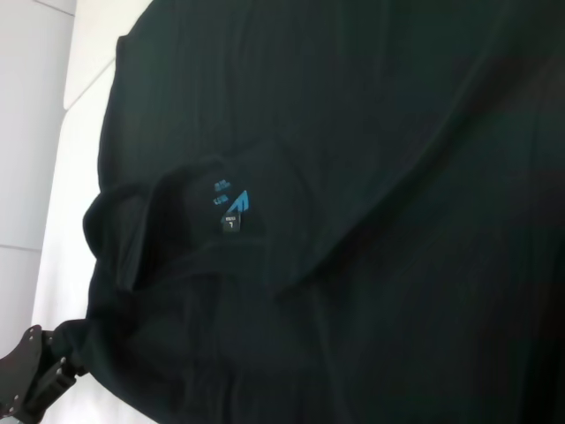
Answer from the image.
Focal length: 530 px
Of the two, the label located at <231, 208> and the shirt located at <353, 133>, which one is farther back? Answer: The label
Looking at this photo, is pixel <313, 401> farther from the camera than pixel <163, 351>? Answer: No
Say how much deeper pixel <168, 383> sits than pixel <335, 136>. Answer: Approx. 3.8 inches
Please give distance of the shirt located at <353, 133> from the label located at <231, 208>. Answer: Approx. 4.6 inches
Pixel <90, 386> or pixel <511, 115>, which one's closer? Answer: Pixel <511, 115>
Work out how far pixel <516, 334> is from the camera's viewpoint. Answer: Approx. 7.5 inches
